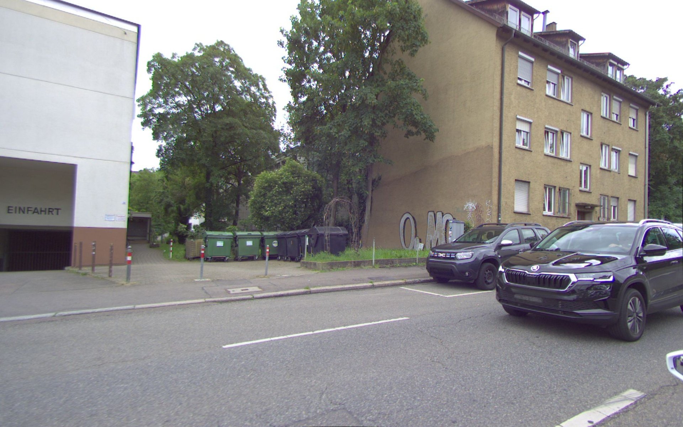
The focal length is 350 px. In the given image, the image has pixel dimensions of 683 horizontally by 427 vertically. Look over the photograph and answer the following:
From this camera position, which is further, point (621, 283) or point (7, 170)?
point (7, 170)

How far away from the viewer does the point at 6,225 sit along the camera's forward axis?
53.8 feet

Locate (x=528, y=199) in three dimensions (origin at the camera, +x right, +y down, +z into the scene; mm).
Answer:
(8760, -743, 16644)

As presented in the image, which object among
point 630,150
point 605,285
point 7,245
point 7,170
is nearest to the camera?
point 605,285

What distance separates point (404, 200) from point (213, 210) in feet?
61.9

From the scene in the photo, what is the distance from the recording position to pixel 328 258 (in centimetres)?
1149

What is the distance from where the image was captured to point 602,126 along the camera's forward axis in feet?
66.9

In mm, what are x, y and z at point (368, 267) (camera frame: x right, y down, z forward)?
(820, 1642, 11651)

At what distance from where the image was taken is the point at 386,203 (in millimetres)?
21381

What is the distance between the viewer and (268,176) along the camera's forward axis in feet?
73.9

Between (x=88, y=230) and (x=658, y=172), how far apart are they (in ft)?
136

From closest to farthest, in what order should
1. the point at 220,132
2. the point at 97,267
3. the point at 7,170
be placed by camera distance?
the point at 97,267 → the point at 7,170 → the point at 220,132

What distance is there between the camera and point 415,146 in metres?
19.4

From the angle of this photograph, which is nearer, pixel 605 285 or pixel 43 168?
pixel 605 285

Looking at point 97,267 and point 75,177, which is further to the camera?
point 75,177

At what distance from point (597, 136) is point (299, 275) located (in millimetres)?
19618

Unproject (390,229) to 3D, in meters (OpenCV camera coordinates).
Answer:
(2.76, 0.79, 20.95)

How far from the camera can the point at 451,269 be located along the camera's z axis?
880cm

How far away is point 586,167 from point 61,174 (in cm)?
2724

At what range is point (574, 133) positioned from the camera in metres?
18.8

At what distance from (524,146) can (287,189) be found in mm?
15182

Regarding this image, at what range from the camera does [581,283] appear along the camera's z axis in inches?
196

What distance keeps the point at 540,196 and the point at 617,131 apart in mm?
8964
